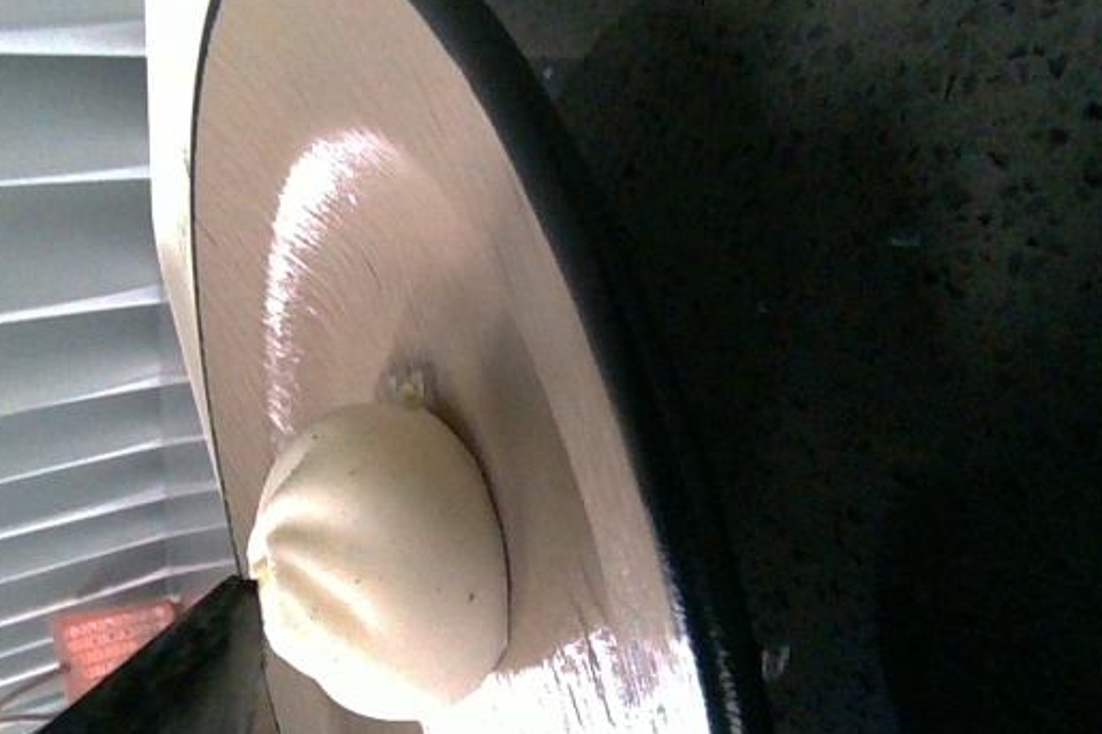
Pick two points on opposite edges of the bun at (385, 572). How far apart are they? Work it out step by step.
Physical size: about 5.3 cm
Edges: (302, 431), (461, 700)
Size in the image = sqrt((461 - 302)^2 + (700 - 431)^2) = 312 px
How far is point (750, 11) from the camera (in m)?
0.103
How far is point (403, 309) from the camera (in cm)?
16.0
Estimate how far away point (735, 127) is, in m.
0.109
